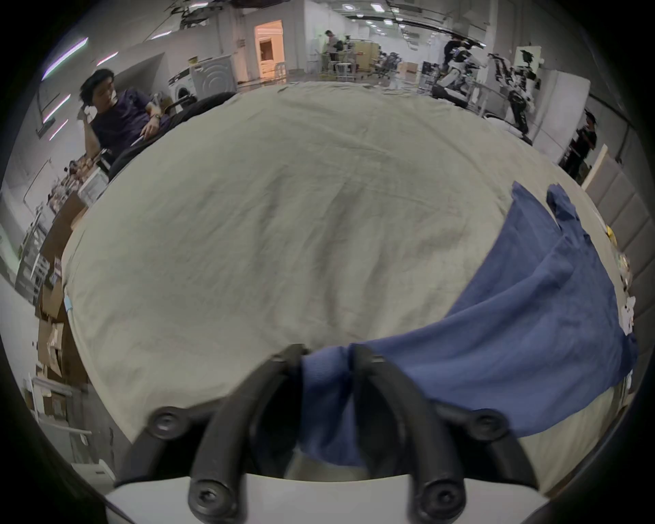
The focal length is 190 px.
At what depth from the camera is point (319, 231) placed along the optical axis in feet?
0.56

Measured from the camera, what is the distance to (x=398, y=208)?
18.2cm

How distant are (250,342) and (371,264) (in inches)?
4.26

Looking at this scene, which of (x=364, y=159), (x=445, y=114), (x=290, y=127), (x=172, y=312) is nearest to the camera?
(x=172, y=312)

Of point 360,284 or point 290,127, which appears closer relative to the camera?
point 360,284

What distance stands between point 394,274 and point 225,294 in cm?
13.6

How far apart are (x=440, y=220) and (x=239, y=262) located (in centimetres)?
19.6

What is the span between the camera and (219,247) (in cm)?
16.5

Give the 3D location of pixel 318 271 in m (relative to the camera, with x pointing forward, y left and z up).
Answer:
(0.150, 0.007, -0.007)

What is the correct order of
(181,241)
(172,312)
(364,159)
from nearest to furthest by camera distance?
(172,312) → (181,241) → (364,159)

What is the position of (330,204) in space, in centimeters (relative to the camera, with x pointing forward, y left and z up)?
(18.6, -0.3, 5.7)

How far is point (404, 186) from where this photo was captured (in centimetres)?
20.1

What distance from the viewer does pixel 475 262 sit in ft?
0.49

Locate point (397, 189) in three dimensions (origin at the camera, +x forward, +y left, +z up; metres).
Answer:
(0.198, -0.078, 0.082)

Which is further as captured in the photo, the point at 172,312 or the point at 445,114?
the point at 445,114

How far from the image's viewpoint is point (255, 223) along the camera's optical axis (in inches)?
6.95

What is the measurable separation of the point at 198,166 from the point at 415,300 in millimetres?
357

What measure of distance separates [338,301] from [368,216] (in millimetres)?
87

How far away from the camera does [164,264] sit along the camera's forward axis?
0.515 feet

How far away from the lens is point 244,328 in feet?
0.42

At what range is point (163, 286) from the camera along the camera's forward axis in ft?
0.47

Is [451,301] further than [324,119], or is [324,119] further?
[324,119]

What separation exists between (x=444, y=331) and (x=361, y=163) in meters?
0.21
